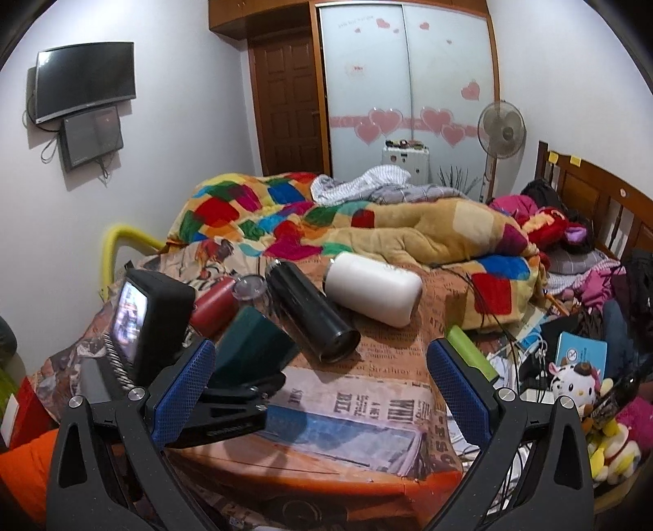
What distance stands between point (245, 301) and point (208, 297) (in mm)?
83

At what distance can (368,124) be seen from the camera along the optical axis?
183.0 cm

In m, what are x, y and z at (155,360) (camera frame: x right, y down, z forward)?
(-0.099, 0.055, 0.123)

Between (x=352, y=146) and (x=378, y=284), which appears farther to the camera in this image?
(x=352, y=146)

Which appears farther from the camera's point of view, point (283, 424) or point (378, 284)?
point (378, 284)

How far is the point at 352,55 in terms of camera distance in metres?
1.491

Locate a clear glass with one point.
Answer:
(251, 288)

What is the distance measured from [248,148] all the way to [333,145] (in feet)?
3.931

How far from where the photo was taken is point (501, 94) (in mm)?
1290

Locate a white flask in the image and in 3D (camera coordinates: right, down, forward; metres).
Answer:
[374, 288], at (0.075, 0.024, 0.336)

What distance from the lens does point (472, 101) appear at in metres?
1.445

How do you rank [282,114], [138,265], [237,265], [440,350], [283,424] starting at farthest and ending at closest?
[282,114] → [138,265] → [237,265] → [283,424] → [440,350]

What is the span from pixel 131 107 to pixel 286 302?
1.701 metres

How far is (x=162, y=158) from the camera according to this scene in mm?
1411

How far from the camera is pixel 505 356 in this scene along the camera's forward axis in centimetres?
44.8

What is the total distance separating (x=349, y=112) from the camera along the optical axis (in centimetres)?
180.4

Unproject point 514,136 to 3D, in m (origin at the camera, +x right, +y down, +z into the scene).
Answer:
(1.308, -0.894, 1.119)

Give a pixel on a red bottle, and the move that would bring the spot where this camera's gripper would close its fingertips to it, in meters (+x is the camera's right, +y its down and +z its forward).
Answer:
(213, 306), offset (-0.165, 0.020, 0.237)

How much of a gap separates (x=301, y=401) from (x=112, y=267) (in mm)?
1410

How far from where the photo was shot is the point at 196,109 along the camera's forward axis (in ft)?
5.410

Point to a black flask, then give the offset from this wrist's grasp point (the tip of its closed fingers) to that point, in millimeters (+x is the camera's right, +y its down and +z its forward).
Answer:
(314, 315), offset (-6, 21, 192)
